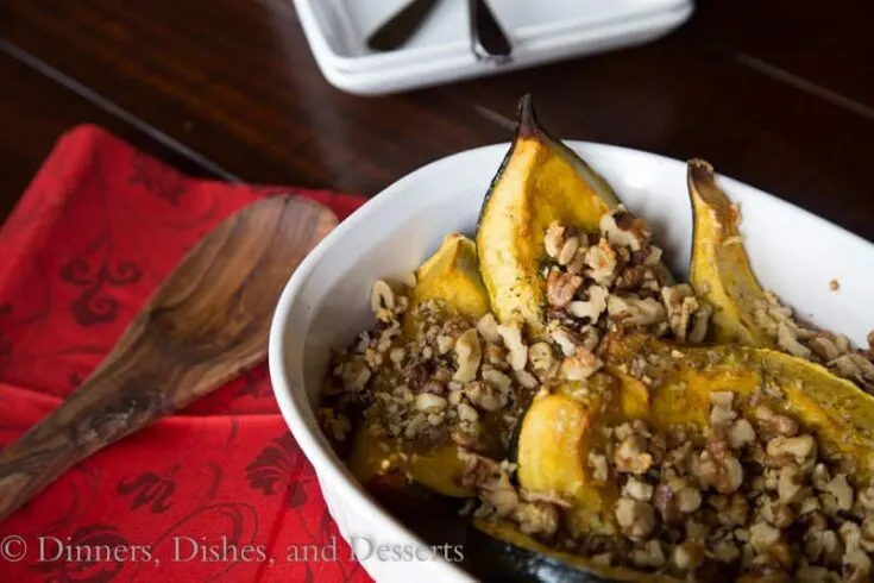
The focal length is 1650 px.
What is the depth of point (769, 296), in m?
0.606
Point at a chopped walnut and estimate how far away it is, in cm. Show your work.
Position in the image: (635, 311)
Opposite edges: (607, 306), (664, 314)
Span in the image = sqrt((664 - 607)^2 + (314 - 306)^2) = 58 px
Real span ≈ 2.0 cm
Depth = focal length * real span / span in the image = 1650 * 2.0 / 58 = 56.9 cm
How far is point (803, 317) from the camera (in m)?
0.607
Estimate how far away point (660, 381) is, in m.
0.554
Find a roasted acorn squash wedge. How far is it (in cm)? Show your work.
Position in the image: (438, 459)
Opposite edges: (400, 490), (461, 236)
Span in the image = sqrt((461 - 400)^2 + (490 - 236)^2) = 261 px
Real span ≈ 9.0 cm
Depth = focal length * real span / span in the image = 1650 * 9.0 / 261 = 56.9 cm
